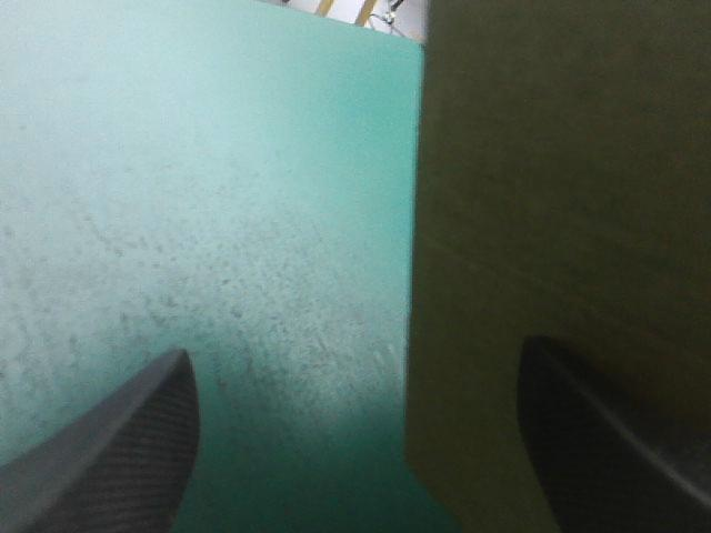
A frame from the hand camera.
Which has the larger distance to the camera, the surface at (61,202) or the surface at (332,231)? The surface at (332,231).
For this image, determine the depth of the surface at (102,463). Approximately 3.1in.
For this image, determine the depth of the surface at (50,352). Approximately 11.9in.
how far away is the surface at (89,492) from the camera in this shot Approximately 2.9in.
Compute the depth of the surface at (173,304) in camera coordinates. Approximately 14.4in.
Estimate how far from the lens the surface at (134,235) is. Approximately 14.7in.
